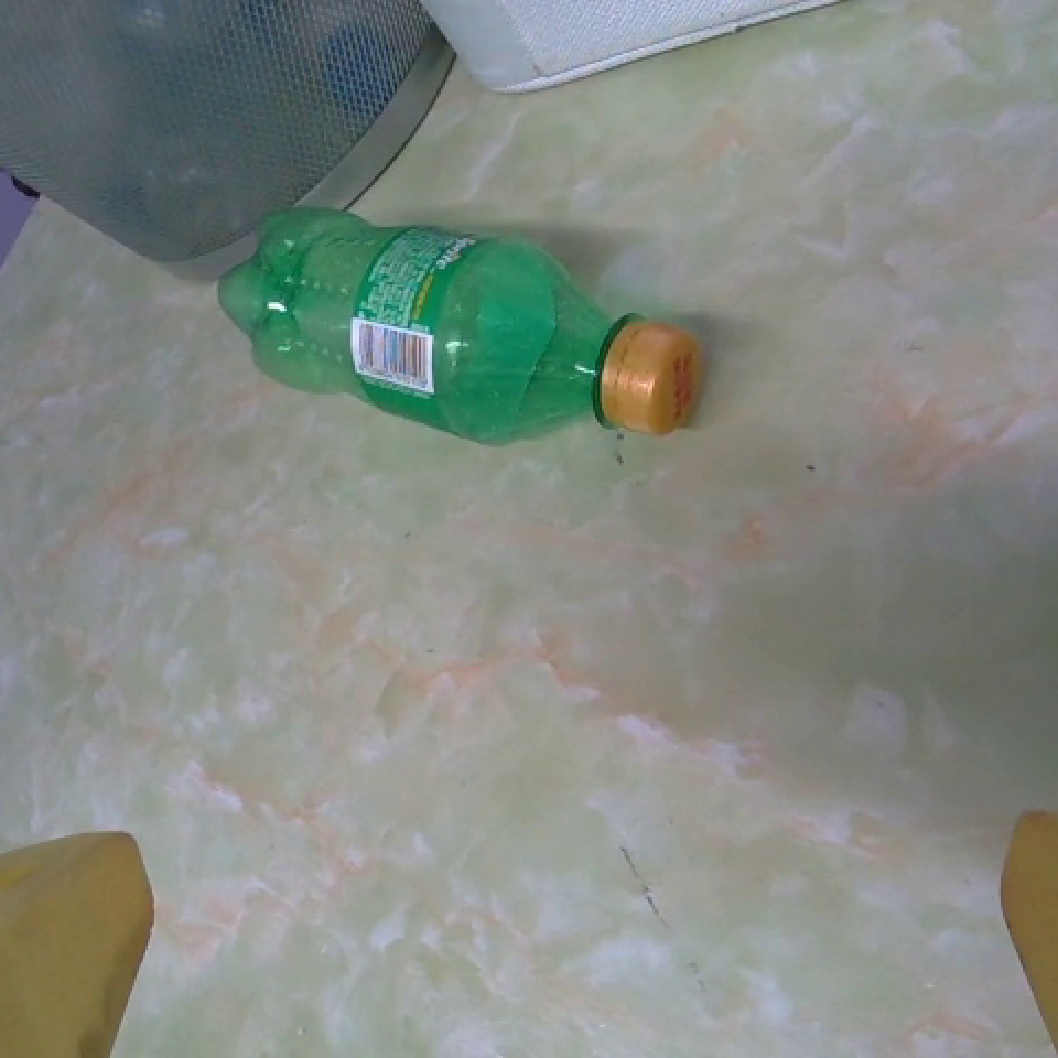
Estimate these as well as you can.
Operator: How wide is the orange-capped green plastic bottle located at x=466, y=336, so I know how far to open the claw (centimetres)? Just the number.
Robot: 5.5
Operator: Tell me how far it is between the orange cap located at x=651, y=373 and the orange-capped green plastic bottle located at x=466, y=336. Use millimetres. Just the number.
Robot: 52
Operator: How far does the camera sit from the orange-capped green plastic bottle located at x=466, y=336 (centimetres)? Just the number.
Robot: 23.6
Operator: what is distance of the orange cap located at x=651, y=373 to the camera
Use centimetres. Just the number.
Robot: 22.4
